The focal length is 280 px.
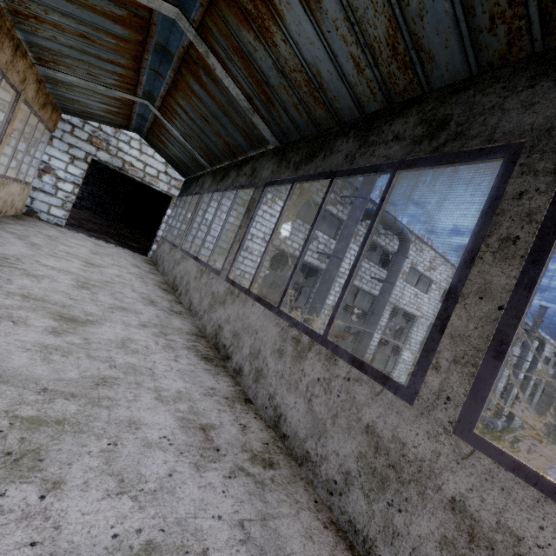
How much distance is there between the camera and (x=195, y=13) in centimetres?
297

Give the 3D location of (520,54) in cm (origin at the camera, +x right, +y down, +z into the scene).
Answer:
(143, -131, 163)

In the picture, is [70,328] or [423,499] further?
[70,328]

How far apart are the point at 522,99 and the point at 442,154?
436mm

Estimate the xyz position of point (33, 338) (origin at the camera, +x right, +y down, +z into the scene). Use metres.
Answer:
(-1.87, 0.46, 2.13)

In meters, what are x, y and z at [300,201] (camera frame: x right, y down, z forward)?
(1.45, -5.02, 18.14)

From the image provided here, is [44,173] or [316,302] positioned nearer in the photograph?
[44,173]

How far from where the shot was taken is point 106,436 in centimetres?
151

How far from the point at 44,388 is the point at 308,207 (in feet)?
55.6

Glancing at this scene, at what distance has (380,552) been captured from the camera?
1378mm

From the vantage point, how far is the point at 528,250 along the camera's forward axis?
51.4 inches

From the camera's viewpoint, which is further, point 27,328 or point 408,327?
point 408,327

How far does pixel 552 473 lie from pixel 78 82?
35180 mm

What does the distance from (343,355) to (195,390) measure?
1.29 m

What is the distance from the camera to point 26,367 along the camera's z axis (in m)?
1.79

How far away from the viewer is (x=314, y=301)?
12039 millimetres

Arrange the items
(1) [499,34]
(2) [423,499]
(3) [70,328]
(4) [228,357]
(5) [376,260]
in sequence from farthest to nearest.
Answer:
(5) [376,260], (4) [228,357], (3) [70,328], (1) [499,34], (2) [423,499]

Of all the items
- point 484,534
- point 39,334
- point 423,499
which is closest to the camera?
point 484,534

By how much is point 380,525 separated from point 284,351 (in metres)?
1.28

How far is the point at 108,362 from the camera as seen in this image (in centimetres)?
222

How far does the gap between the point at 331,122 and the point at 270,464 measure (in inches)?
127

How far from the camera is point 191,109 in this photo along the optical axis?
15.9 feet

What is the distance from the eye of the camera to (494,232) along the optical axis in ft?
4.73
